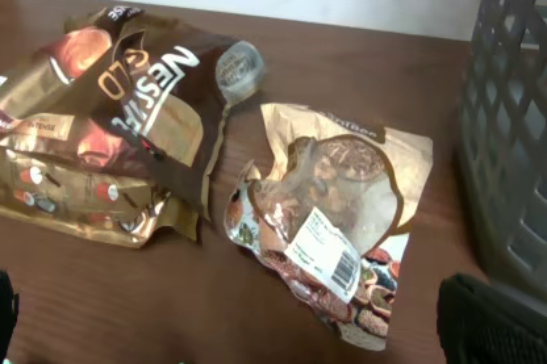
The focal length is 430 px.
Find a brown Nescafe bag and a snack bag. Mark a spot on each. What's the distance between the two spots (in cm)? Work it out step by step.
Brown Nescafe bag: pixel (75, 145), depth: about 27.0 cm
Snack bag: pixel (318, 217), depth: about 27.6 cm
Difference across the image: about 16.2 cm
Depth difference = 27.6 - 27.0 = 0.6 cm
Straight-line distance = sqrt(difference across the image^2 + depth difference^2) = sqrt(16.2^2 + 0.6^2) = 16.2 cm
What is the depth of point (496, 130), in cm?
26.7
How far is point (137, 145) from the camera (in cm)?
28.6
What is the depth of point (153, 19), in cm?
38.1
